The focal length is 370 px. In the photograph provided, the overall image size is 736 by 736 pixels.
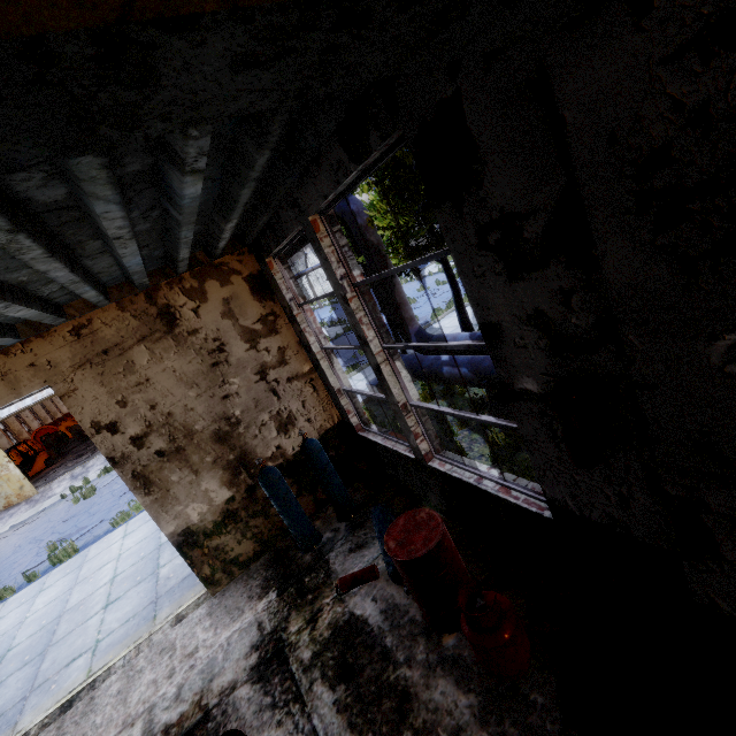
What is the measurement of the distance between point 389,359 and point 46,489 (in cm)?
2330

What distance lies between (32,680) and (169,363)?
5851mm

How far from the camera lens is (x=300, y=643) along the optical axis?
14.1 feet

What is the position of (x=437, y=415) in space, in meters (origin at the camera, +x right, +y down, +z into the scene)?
(1.43, 0.98, 7.54)

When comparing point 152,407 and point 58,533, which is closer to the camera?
point 152,407

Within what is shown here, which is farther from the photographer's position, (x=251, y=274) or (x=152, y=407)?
(x=251, y=274)

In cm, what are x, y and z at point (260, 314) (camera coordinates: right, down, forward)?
(-173, -86, 593)

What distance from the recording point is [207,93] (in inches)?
24.1

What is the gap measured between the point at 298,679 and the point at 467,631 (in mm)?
2108

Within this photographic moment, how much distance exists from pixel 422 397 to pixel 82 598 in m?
8.48

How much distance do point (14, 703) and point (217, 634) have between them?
389cm

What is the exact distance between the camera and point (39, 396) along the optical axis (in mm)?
18078

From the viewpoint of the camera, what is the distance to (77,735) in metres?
4.54

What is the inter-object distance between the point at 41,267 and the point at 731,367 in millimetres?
3914

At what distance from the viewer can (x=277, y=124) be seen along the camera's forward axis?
2.22 m

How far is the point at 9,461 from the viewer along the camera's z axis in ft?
58.1

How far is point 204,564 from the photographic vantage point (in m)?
5.68

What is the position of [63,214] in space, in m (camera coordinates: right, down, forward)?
(-1.99, -1.00, 2.41)

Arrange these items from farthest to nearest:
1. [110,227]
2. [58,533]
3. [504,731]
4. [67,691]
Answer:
[58,533] > [67,691] > [504,731] > [110,227]

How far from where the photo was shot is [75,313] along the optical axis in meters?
4.73

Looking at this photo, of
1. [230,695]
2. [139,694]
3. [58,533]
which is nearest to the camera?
[230,695]

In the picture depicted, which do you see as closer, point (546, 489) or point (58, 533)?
point (546, 489)

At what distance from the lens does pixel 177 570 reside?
7.07m
